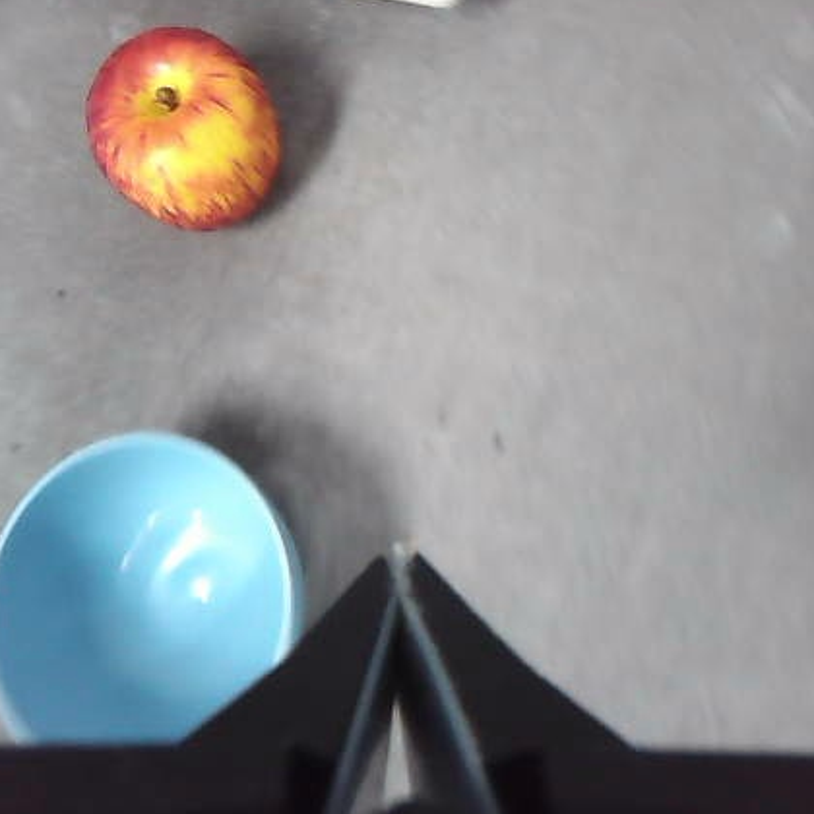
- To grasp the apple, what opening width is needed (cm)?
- Roughly 8.0 cm.
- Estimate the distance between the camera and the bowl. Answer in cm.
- 36.7 cm or so.
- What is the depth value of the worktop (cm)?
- Around 32.5 cm.
